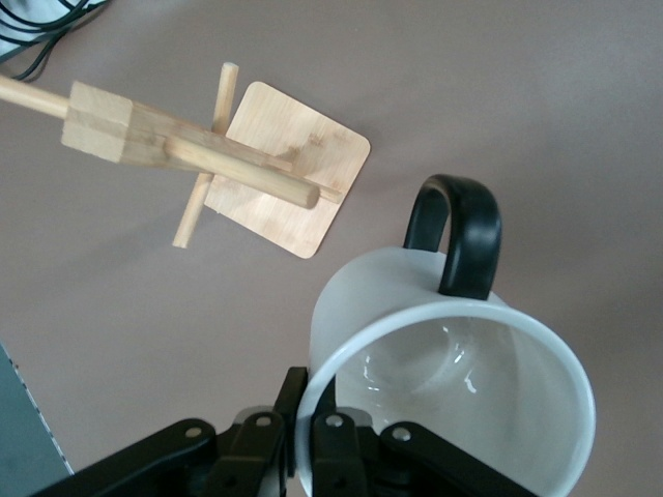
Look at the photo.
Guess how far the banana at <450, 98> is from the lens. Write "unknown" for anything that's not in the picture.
unknown
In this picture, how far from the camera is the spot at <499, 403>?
174 mm
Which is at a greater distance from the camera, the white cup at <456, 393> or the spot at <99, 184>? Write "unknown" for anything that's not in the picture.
the spot at <99, 184>
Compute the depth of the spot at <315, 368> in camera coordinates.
133 mm
